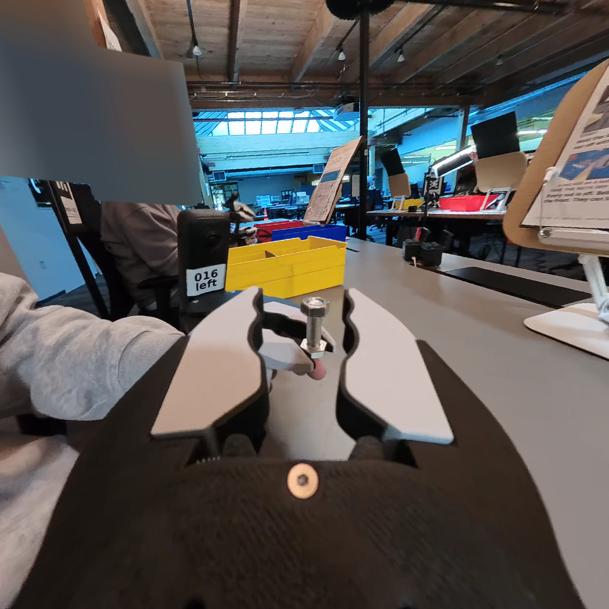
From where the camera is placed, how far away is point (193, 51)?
12.772ft

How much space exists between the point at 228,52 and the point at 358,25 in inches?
82.49

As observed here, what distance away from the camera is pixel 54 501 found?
19.9 cm

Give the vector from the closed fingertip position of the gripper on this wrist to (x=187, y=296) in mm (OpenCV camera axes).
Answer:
(-116, -1, 110)

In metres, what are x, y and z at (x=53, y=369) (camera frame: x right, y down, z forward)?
(-0.264, 0.068, 0.269)

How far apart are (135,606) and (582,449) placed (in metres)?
0.31

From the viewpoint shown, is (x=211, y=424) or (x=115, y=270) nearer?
(x=211, y=424)

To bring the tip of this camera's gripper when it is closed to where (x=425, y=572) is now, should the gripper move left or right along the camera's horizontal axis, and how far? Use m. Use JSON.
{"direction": "right", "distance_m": 0.019}

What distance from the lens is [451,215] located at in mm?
1937

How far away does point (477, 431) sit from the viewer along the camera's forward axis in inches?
2.52

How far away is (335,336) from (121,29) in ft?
17.39

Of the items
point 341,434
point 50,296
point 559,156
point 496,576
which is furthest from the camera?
point 50,296

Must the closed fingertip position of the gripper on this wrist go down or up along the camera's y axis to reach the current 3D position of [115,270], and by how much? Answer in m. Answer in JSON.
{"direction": "up", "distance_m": 0.131}

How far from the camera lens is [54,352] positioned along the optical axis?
27.1cm

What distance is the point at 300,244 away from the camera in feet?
2.50

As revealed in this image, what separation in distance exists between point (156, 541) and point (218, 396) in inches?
1.26

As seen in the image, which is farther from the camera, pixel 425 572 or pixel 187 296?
pixel 187 296

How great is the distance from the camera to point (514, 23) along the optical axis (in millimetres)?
4188

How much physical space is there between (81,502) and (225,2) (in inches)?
203.64

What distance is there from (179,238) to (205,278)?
0.146 ft

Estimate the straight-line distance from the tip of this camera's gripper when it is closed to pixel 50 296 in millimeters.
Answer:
4642

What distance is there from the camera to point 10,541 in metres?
0.16

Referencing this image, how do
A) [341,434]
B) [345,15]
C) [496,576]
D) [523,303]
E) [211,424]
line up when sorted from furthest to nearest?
[345,15] > [523,303] > [341,434] > [211,424] > [496,576]

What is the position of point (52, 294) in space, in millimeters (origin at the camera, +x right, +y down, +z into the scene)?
(-3352, -133, 3399)

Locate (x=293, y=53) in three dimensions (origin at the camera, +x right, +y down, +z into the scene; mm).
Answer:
(-183, -4328, 4399)

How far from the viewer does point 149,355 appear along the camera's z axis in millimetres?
265
